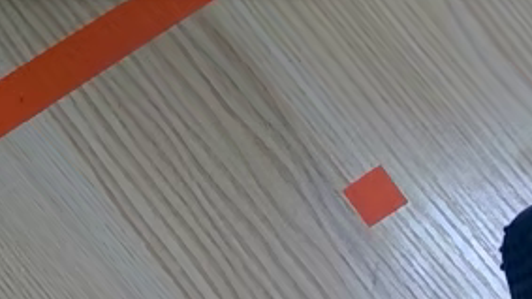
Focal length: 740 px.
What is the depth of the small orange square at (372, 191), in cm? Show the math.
Real size ≈ 1.9 cm
Endpoints: (362, 176), (388, 215)
Apparent size = √((388 − 362)² + (215 − 176)²) = 47 px
Depth = focal length × real size / apparent size = 740 × 1.9 / 47 = 29.9 cm
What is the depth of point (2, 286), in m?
0.28
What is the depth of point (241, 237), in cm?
29.5
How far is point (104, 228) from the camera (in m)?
0.29
